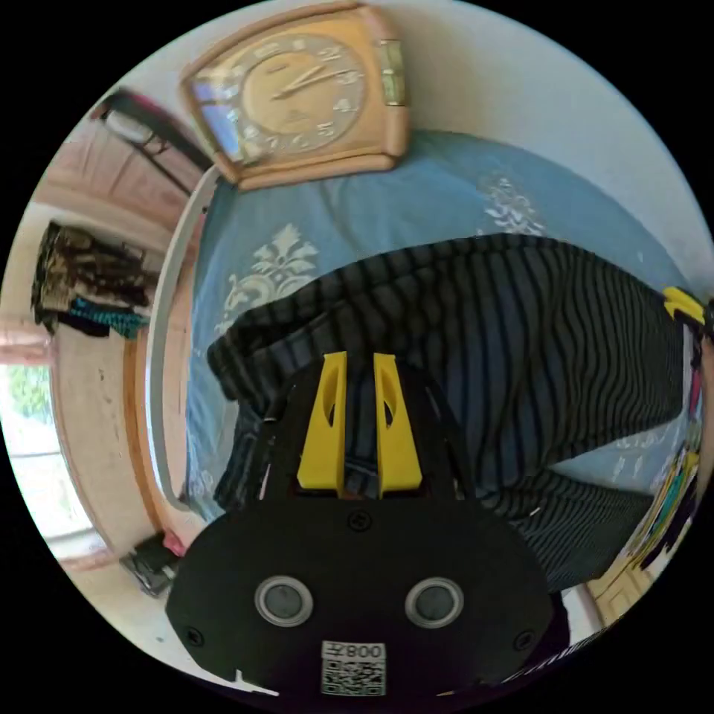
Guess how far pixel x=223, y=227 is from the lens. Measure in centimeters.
Approx. 35.5 cm
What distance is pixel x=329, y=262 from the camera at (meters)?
Approx. 0.310 m
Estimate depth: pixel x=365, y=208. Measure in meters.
Approx. 0.295 m
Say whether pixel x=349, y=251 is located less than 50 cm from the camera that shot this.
Yes
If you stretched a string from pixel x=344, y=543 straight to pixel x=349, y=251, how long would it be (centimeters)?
Approx. 34.2 cm
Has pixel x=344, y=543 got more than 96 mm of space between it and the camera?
No
